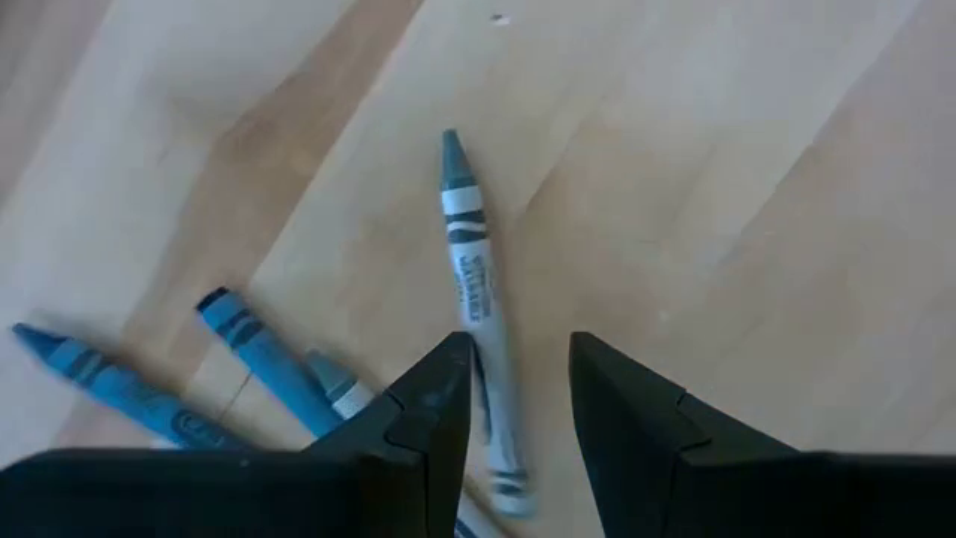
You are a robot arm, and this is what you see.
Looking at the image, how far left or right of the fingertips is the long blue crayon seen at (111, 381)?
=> 10 centimetres to the left.
